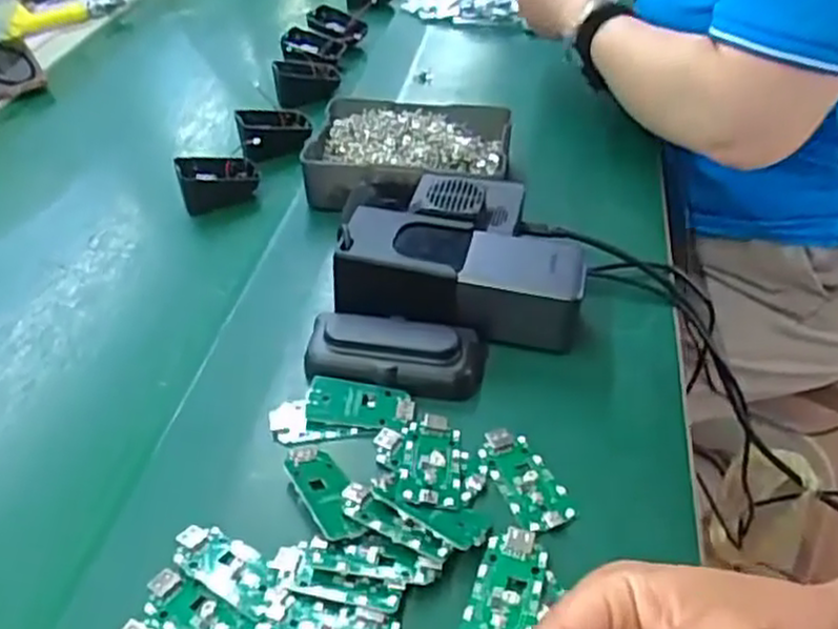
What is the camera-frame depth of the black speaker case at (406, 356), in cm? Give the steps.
Edge pixels: (308, 343), (484, 369)
Physical size parallel to the image plane: about 11.0 cm
Size in the image = sqrt((484 - 308)^2 + (369 - 343)^2) = 178 px
Focal length: about 770 px
Depth = focal length * physical size / size in the image = 770 * 11.0 / 178 = 47.6 cm
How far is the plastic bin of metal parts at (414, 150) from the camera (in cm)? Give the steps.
Edge pixels: (300, 154), (509, 154)
Physical size parallel to the image plane: about 17.3 cm
Size in the image = 509 - 300 = 209 px
Depth = focal length * physical size / size in the image = 770 * 17.3 / 209 = 63.7 cm
